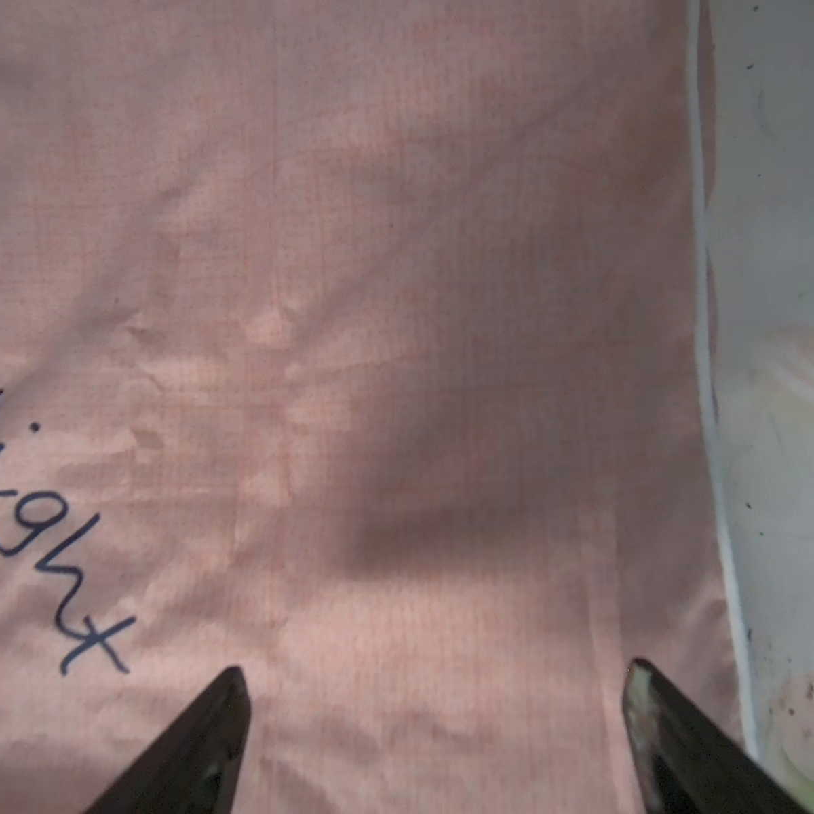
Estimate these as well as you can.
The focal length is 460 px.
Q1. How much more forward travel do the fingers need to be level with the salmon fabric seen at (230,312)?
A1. 6.8 cm.

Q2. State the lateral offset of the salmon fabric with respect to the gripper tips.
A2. Left 5.5 cm.

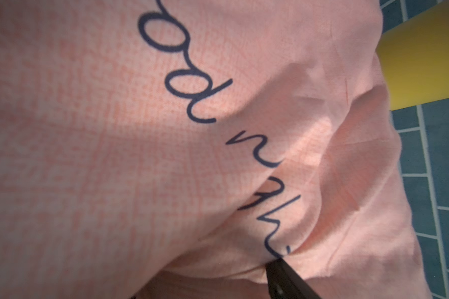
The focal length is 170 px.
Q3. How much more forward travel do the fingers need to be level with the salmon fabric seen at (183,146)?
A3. 0.9 cm.

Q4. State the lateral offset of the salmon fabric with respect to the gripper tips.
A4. Left 1.0 cm.

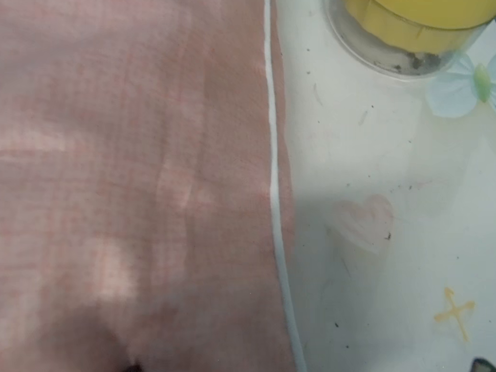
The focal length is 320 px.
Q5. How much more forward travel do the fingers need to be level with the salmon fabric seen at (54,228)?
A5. 0.6 cm.

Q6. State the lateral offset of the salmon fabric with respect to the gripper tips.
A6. Left 6.2 cm.

